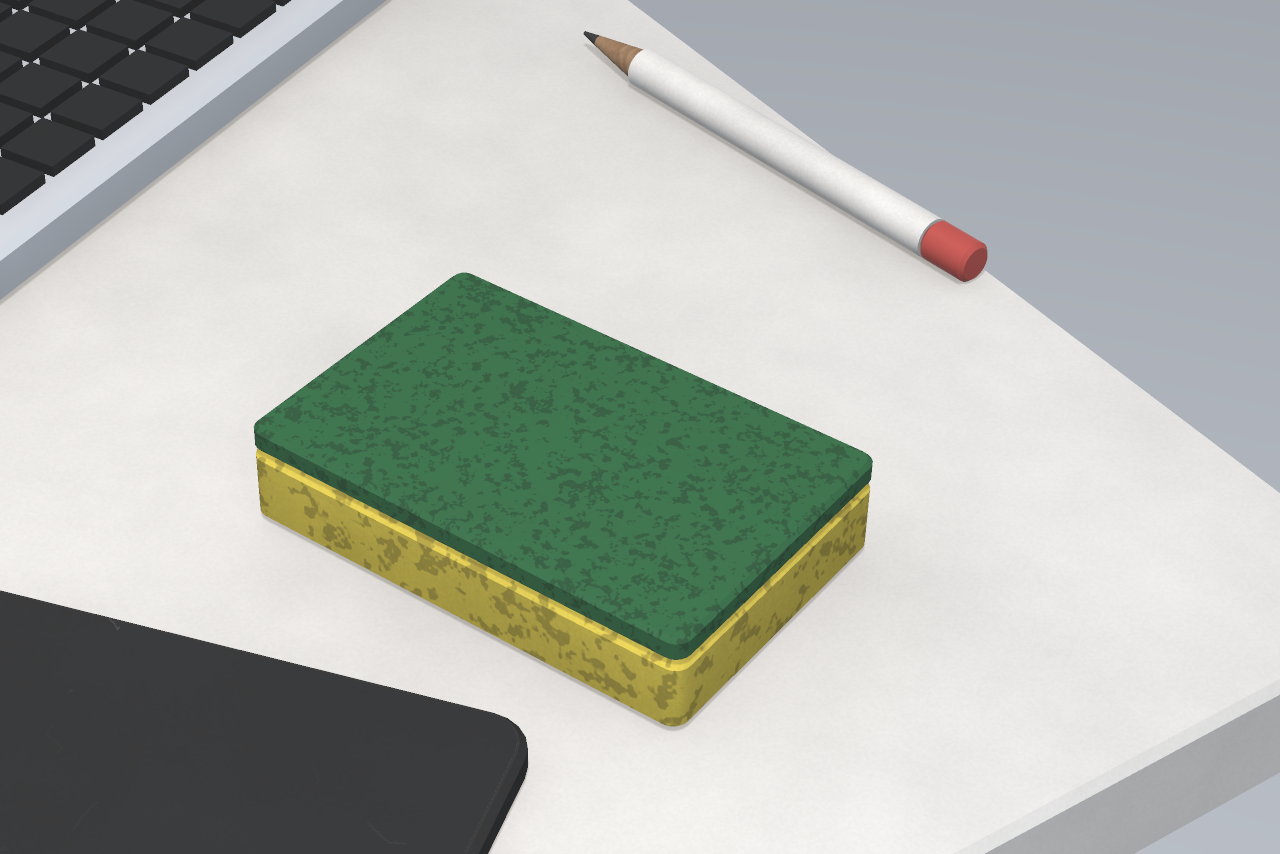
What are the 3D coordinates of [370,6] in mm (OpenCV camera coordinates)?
(-73, -114, 744)

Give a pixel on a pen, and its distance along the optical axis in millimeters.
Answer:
(799,160), 681 millimeters

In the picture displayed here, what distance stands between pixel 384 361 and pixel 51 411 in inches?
3.18

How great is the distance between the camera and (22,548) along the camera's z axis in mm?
575

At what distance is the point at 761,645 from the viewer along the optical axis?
21.76 inches

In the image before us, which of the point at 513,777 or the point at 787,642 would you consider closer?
the point at 513,777

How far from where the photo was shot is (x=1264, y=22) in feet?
6.95

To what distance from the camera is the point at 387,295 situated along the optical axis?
0.65 m

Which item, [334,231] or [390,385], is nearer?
[390,385]

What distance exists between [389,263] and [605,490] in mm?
127

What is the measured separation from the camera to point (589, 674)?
1.777 feet

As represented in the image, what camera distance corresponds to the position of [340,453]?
56.2 cm

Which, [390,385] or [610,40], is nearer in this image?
[390,385]

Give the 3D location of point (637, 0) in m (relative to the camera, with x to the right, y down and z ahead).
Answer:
(-0.002, -0.331, 2.121)

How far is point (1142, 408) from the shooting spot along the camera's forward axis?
24.44 inches

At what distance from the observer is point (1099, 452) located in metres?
0.61

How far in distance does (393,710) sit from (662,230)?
0.18 metres

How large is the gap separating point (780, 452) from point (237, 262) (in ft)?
0.53
